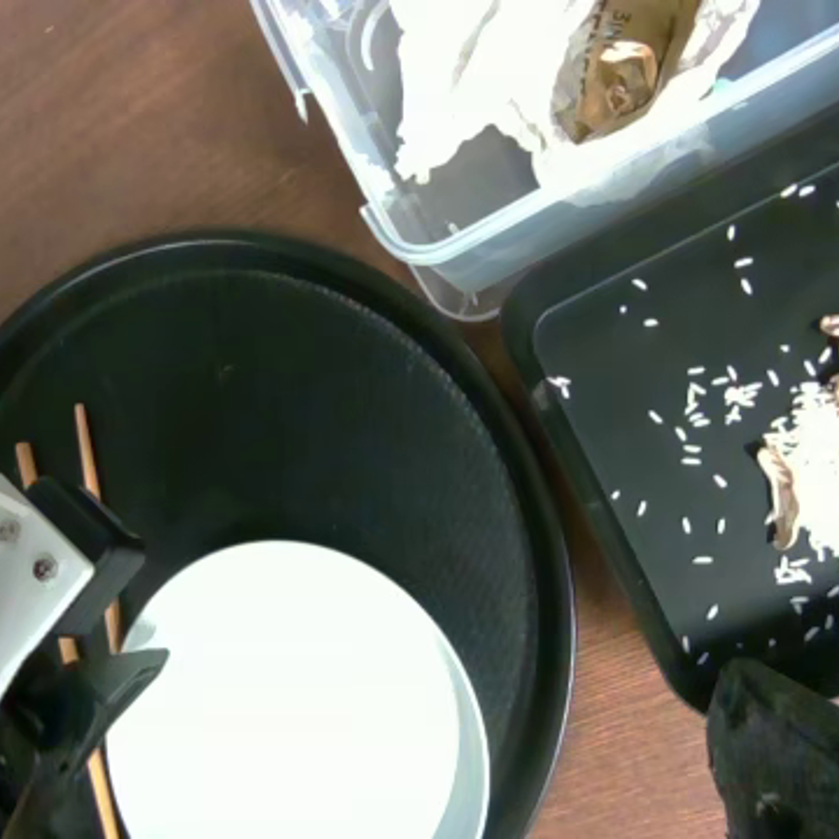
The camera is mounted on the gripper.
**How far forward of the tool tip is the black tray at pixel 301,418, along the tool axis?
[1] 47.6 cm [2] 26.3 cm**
[2]

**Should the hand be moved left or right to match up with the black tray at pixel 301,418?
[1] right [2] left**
[2]

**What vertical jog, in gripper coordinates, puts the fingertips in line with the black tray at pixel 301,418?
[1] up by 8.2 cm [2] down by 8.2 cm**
[2]

